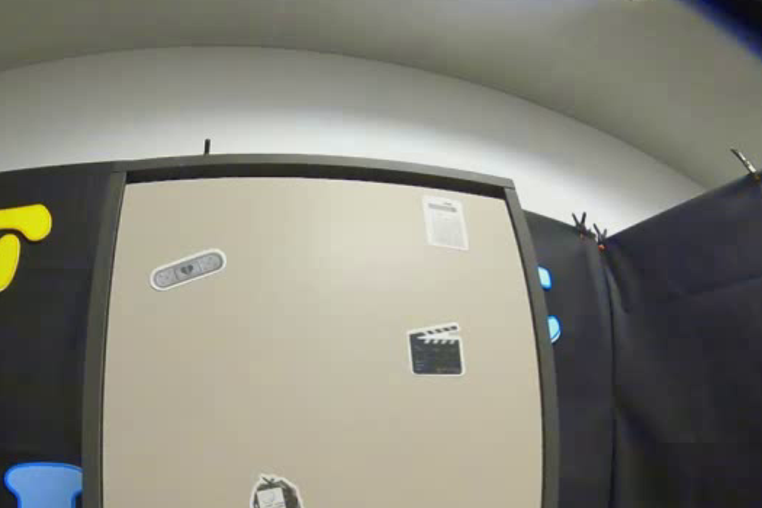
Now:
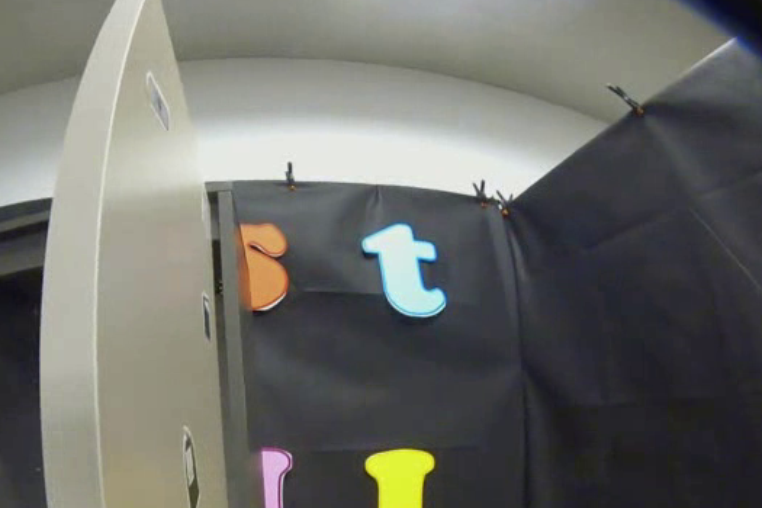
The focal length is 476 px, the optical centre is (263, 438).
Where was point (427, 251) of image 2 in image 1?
[545, 278]
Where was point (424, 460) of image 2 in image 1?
hidden
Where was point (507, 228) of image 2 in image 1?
[603, 263]
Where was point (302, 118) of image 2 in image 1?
[416, 126]
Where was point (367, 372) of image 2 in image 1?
hidden
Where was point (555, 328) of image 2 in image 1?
[650, 366]
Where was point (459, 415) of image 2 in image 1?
[562, 443]
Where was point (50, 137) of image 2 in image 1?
[148, 104]
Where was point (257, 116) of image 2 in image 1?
[373, 117]
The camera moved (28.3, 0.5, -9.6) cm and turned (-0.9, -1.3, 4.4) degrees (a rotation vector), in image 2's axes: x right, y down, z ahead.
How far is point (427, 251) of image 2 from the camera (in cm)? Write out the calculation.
Match in image 1: (545, 278)
Lens distortion: too large to triangulate
Depth by eye ≈ 112.1 cm
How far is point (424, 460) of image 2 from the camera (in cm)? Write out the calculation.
Match in image 1: hidden, so can't triangulate
Depth by eye ≈ 108.8 cm
